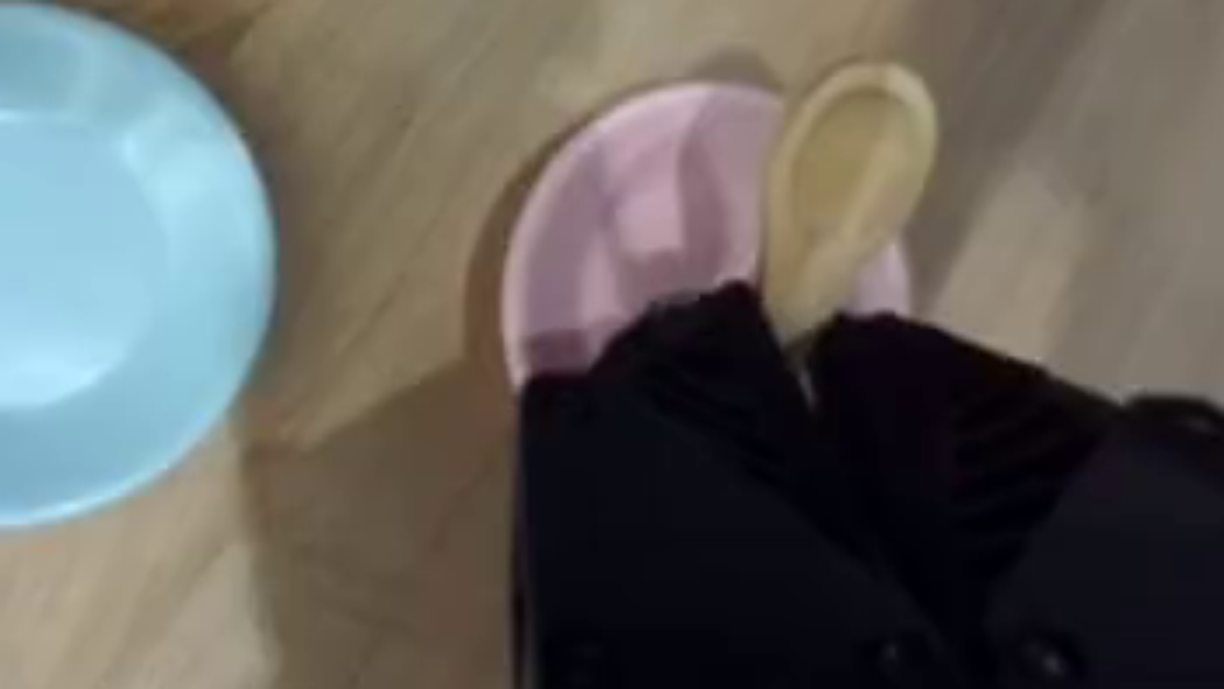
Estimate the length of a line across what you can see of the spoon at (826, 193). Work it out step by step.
Real size ≈ 2.3 cm
Endpoints: (770, 165), (901, 231)
Size in the image = √((901 − 770)² + (231 − 165)²) = 147 px
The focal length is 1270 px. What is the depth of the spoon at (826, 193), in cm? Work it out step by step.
Distance from the camera = focal length × real size ÷ size in the image = 1270 × 2.3 ÷ 147 = 19.9 cm
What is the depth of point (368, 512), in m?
0.216
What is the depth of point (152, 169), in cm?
19.9
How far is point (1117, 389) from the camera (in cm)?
26.5
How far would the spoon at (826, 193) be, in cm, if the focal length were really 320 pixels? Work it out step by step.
Distance from the camera = focal length × real size ÷ size in the image = 320 × 2.3 ÷ 147 = 5.0 cm
